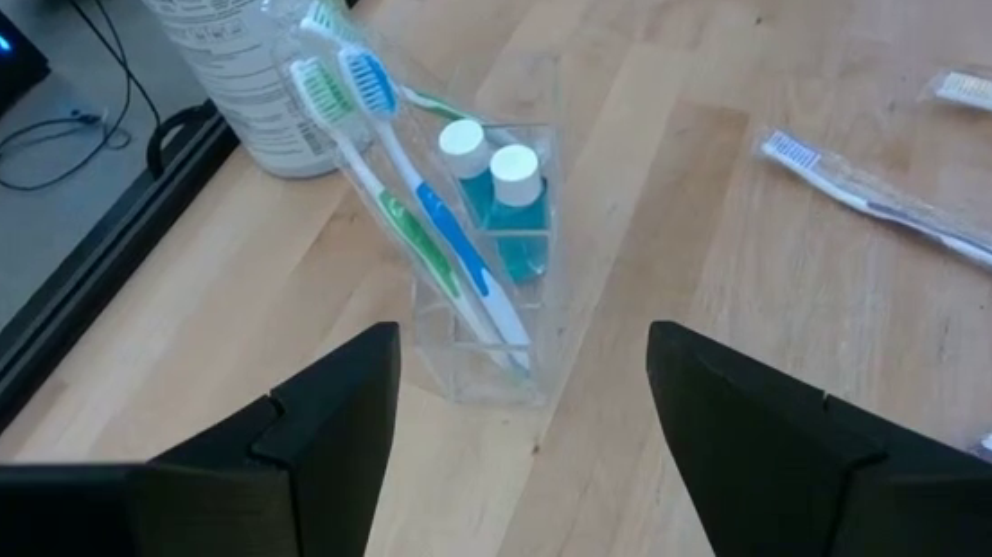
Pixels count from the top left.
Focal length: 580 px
How long would a straight line from the toothbrush @ 363,70 to the white cap @ 516,167 be? A rough figure will do.
~8 cm
4 cm of clearance, enough for the white cap @ 516,167?
yep
